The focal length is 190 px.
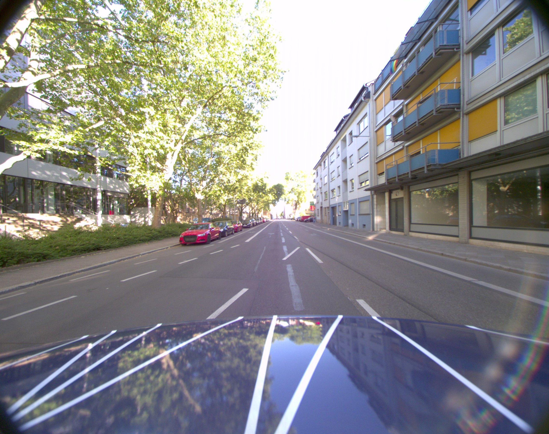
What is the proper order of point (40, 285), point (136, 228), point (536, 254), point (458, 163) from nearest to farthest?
point (40, 285)
point (536, 254)
point (458, 163)
point (136, 228)

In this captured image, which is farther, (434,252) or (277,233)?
(277,233)

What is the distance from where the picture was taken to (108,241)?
10514 mm

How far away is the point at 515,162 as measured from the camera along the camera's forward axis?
699 cm

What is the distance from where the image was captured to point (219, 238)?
48.8 feet

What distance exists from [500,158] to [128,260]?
15134 millimetres

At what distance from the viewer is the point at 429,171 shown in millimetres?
9190

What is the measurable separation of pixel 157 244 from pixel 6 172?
745 cm

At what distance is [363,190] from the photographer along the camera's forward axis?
19.4m

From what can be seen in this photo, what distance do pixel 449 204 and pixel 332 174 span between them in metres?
19.3

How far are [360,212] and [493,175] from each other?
1286 cm

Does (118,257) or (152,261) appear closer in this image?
(152,261)

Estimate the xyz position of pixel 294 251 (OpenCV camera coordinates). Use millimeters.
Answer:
(905, 1585, 9366)

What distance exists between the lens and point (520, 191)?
12665 millimetres

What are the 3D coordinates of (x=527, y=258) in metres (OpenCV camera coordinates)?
(8.60, 1.34, 6.58)

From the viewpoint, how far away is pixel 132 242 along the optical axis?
11572 mm

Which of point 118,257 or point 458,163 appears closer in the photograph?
point 458,163

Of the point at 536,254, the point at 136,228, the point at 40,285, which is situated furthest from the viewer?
the point at 136,228

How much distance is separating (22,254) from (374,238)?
1714 centimetres

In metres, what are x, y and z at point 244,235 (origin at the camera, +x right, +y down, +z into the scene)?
(-3.08, 1.60, 19.22)

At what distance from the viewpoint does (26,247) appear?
22.6 ft

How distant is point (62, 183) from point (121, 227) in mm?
13824

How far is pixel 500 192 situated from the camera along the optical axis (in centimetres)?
1268
